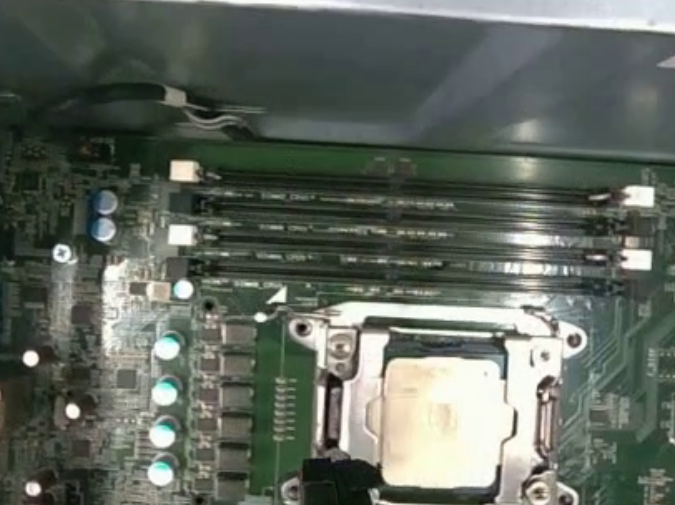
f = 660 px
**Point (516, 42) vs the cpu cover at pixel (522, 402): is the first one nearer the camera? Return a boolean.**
true

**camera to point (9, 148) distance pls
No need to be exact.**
roughly 21 cm

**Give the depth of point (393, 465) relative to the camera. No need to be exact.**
roughly 22 cm

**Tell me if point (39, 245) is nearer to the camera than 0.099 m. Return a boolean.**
false

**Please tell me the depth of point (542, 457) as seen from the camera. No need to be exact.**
roughly 23 cm

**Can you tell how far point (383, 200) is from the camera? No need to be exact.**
roughly 23 cm

